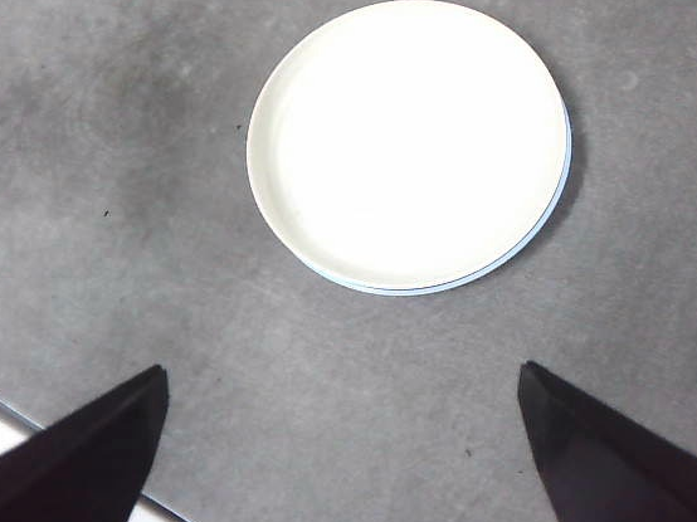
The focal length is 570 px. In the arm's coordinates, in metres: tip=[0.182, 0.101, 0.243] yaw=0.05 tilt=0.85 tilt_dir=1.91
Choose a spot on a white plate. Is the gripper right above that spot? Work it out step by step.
White plate: pixel (410, 137)
Where the gripper would land: (461, 461)
Offset right in the picture ≈ -0.017 m
Offset up in the picture ≈ 0.208 m
Picture right, in the arm's axes = (cos(yaw), sin(yaw)) = (cos(0.05), sin(0.05)) = (0.999, 0.050)
Picture up, in the arm's axes = (-sin(yaw), cos(yaw)) = (-0.050, 0.999)
Move = offset right * picture right + offset up * picture up = -0.017 * (0.999, 0.050) + 0.208 * (-0.050, 0.999) = (-0.027, 0.207) m
New position = tip + move = (0.182, 0.101) + (-0.027, 0.207) = (0.155, 0.308) m
Length of the move = sqrt((-0.027)^2 + 0.207^2) = 0.209 m
Lined up (within 0.02 m)? 0.209 >= 0.02, so no
